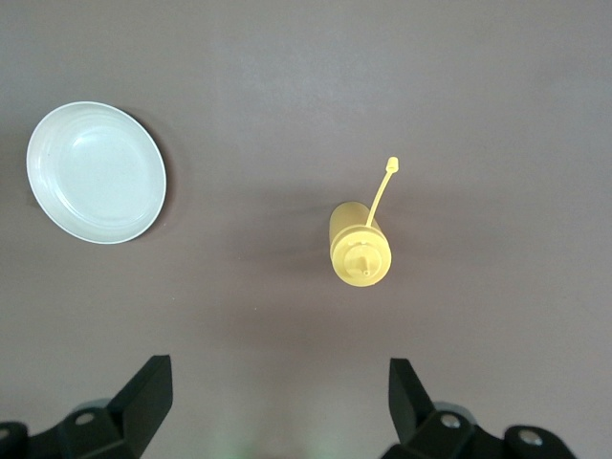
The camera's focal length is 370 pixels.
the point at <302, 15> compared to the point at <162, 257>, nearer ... The point at <302, 15>.
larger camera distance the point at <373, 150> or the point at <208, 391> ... The point at <208, 391>.
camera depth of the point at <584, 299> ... 22 inches.
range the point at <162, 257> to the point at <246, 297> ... 6 inches.
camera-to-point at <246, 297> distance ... 23 inches.
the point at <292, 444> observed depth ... 26 inches.
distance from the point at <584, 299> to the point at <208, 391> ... 24 inches.
